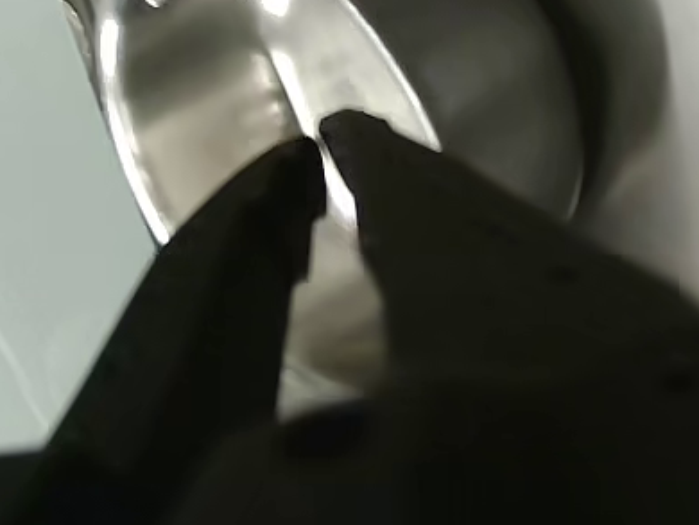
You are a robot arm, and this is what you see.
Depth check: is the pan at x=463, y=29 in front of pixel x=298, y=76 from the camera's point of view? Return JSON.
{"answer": true}
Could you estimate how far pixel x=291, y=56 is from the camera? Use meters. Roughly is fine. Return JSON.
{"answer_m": 0.38}
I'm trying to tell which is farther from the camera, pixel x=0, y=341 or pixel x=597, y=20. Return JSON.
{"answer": "pixel x=0, y=341"}
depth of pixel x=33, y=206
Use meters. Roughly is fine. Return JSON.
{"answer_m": 0.55}
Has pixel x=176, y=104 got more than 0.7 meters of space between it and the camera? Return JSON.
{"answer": false}
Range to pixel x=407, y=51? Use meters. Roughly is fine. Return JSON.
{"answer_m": 0.22}
